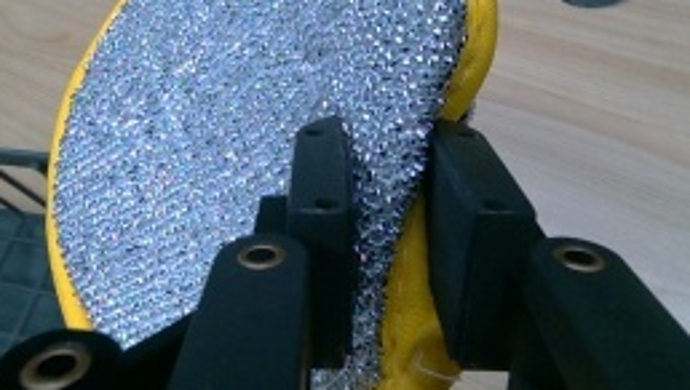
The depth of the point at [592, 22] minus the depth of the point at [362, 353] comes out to 19.9 centimeters.
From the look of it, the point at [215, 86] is 12.5 centimeters from the camera.
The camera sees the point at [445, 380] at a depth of 9.4 centimeters.
